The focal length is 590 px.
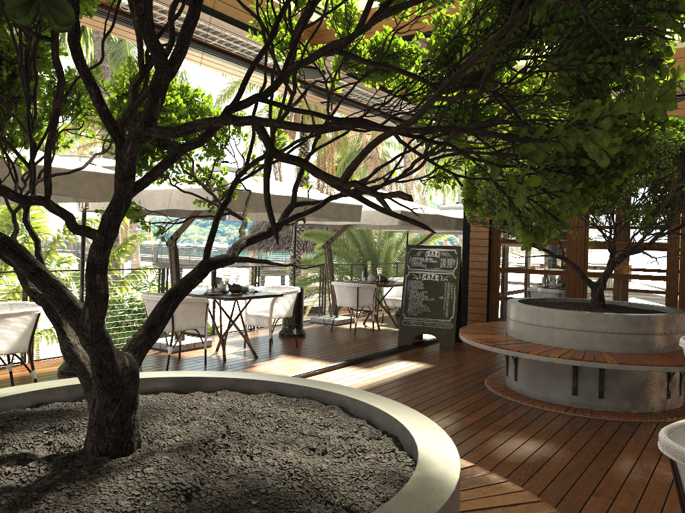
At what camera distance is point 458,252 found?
816cm

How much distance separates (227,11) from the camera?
428 centimetres

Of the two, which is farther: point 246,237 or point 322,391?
point 322,391

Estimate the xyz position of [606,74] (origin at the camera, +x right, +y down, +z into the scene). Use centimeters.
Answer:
(67, -43, 150)

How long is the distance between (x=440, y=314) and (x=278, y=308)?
2.20 metres

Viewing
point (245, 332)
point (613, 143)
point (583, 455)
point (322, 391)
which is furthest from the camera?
point (245, 332)

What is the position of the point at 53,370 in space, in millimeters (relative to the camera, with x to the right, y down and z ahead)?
(-2946, 1277, 6040)

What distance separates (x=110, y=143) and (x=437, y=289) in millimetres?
6298

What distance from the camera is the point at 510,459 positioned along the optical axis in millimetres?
3880

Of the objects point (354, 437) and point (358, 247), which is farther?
point (358, 247)

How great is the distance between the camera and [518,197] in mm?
744

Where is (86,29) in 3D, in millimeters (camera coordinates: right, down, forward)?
(-6778, -5734, 15712)

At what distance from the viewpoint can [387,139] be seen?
49.3 m

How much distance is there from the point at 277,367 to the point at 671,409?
3.82 meters

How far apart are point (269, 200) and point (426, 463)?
3.16 ft

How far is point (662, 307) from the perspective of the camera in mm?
5863

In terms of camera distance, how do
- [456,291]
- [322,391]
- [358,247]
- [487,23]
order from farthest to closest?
[358,247] → [456,291] → [322,391] → [487,23]

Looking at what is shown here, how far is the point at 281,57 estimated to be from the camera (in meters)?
2.60

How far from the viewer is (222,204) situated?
6.04 feet

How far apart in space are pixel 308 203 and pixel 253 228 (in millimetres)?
25462

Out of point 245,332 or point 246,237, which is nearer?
point 246,237

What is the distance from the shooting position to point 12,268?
12.3 metres

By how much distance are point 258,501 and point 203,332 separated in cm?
549
